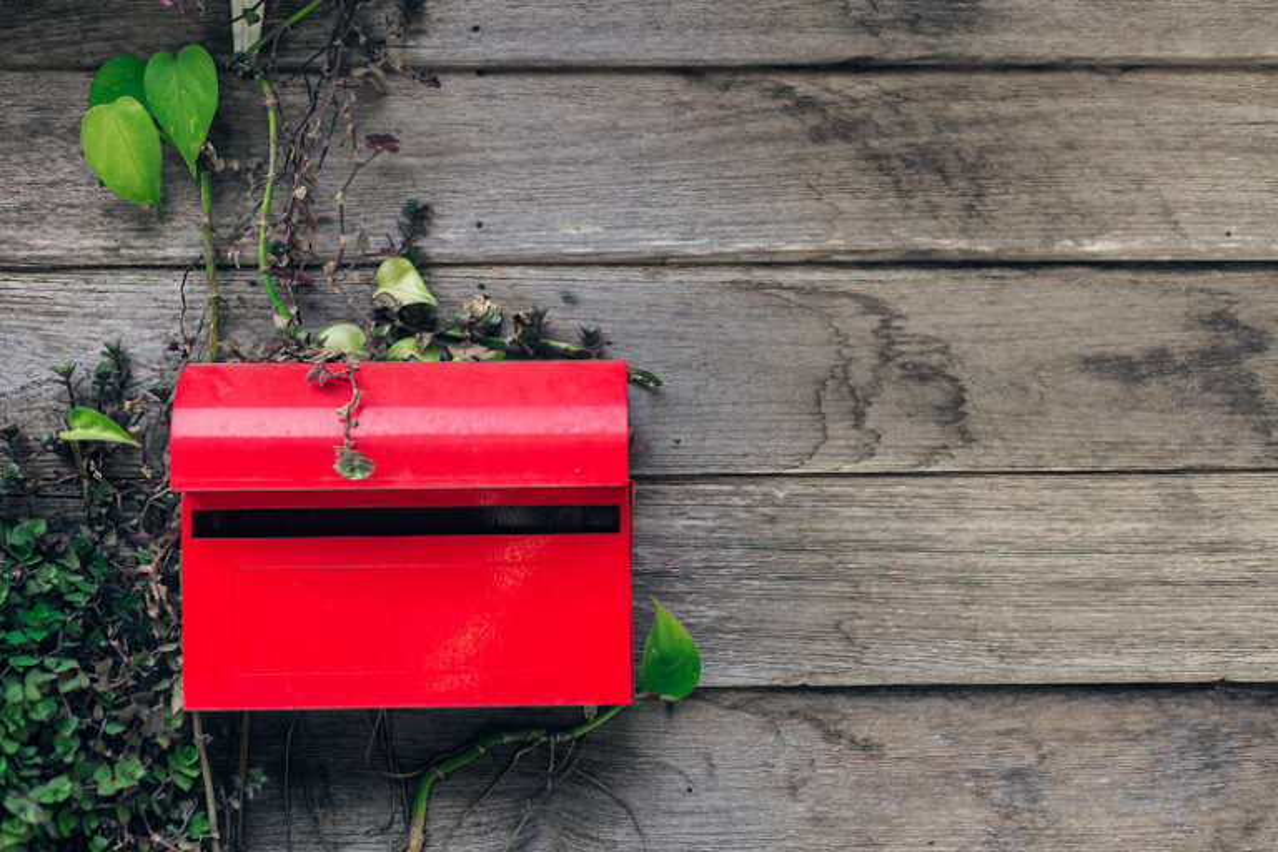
Is the small hole in mailbox located at (x=405, y=520) less than 2 m from the camera? Answer: Yep
If I'm looking through this camera, how far away is the green leaf located at (x=183, y=97)? Answer: 1.22 m
Need depth of the leafy plant located at (x=150, y=122) from the camera. Answer: 1.22 m
How far is the red mailbox located at (x=406, y=538) from me, looking through this camera? Answer: 1.16 m
I need the actual distance from the leafy plant located at (x=150, y=122) to the green leaf located at (x=183, y=97), not the on-screen one. Answer: 0.03 m
Which one is less deep in the scene, the point at (x=912, y=573) or the mailbox lid? Answer: The mailbox lid
Work out how far the vine stem located at (x=268, y=202) is from the camera's viewpoint. Answer: 1.25 m
